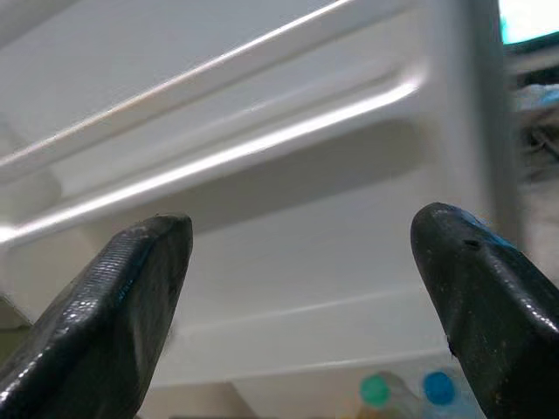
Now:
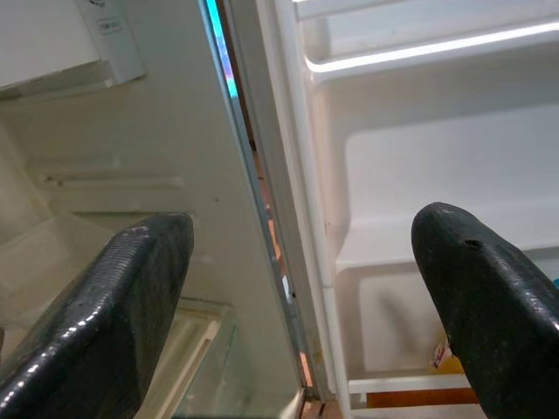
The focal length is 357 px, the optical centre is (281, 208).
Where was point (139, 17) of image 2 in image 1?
out of view
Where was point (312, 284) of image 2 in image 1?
hidden
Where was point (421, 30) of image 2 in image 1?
[125, 161]
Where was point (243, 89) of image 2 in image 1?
hidden
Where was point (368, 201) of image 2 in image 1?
[189, 304]
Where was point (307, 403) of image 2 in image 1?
out of view
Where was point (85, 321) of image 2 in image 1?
on the gripper
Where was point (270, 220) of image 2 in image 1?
hidden
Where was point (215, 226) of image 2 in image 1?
hidden
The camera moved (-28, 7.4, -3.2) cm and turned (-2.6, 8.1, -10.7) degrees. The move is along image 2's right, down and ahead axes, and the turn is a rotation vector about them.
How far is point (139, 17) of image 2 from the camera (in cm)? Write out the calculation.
In image 1: out of view, so can't triangulate
Estimated depth ~ 35.0 cm
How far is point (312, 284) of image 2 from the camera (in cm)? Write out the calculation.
In image 1: hidden, so can't triangulate
Estimated depth ~ 40.3 cm
